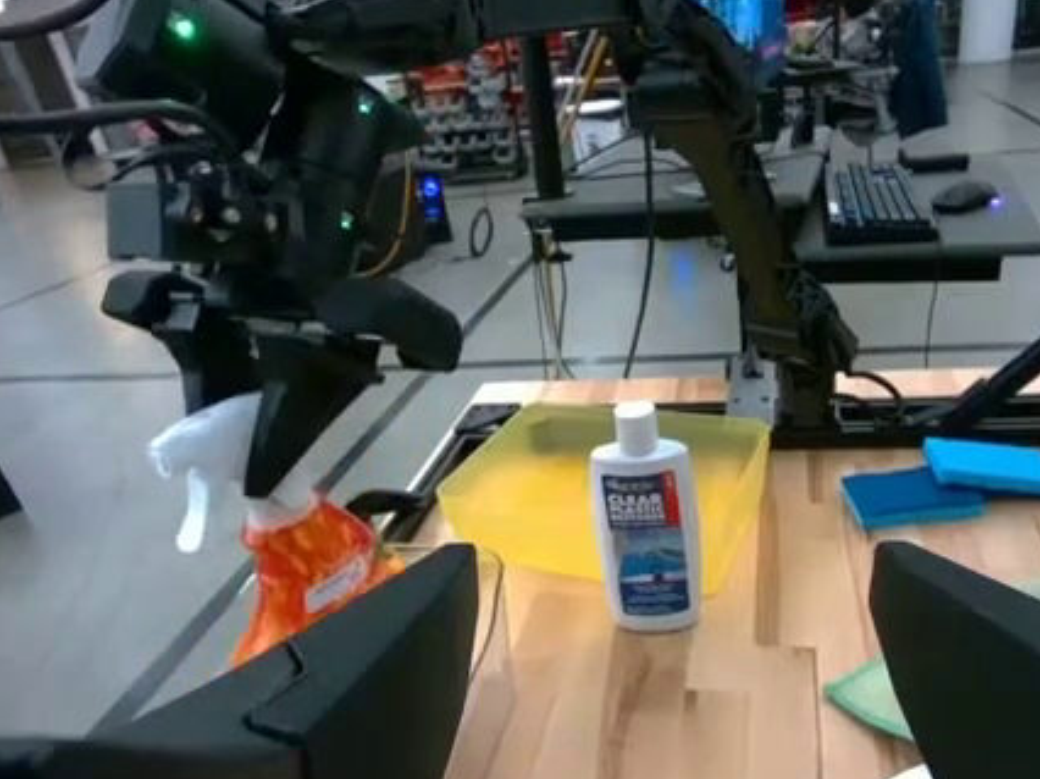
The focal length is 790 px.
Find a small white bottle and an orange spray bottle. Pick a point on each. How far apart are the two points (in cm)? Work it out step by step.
Small white bottle: pixel (640, 467), depth ≈ 52.4 cm
Orange spray bottle: pixel (321, 560), depth ≈ 39.9 cm
Offset in the image plane ≈ 17.2 cm
Depth offset = 52.4 - 39.9 = 12.5 cm
Straight-line distance = √(offset in the image plane² + depth offset²) = √(17.2² + 12.5²) = 21.3 cm
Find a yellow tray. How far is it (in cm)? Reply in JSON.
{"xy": [543, 465], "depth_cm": 81.0}
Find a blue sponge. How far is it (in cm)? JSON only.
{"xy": [977, 465], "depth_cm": 68.4}
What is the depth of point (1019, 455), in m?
0.696
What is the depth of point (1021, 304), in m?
3.136
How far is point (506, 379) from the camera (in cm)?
324.7
